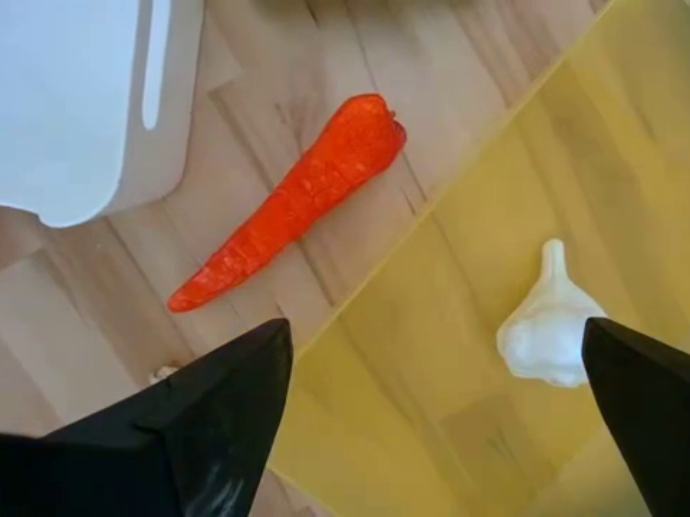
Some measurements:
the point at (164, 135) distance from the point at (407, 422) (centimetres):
19.1
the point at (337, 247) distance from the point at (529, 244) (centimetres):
10.6
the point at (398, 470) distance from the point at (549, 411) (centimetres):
9.4
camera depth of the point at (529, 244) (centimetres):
25.1
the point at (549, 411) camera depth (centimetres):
26.3
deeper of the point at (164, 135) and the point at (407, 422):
point at (407, 422)
